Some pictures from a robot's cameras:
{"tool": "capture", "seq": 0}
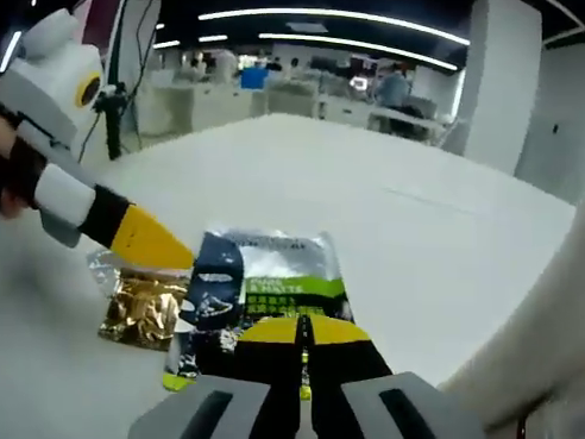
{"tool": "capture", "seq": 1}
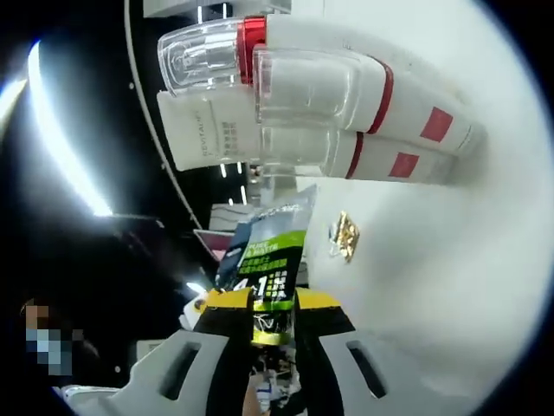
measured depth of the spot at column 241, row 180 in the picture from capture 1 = 5.141m
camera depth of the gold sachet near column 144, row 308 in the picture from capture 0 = 0.146m
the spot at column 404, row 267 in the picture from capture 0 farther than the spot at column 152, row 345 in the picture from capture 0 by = 0.094m
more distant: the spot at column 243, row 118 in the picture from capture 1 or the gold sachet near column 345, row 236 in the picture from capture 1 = The gold sachet near column 345, row 236 in the picture from capture 1
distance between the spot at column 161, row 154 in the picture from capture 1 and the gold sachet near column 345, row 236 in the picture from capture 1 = 3.383m
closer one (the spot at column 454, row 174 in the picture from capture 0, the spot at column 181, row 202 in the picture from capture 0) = The spot at column 181, row 202 in the picture from capture 0
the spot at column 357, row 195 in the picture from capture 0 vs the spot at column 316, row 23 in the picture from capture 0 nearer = The spot at column 357, row 195 in the picture from capture 0
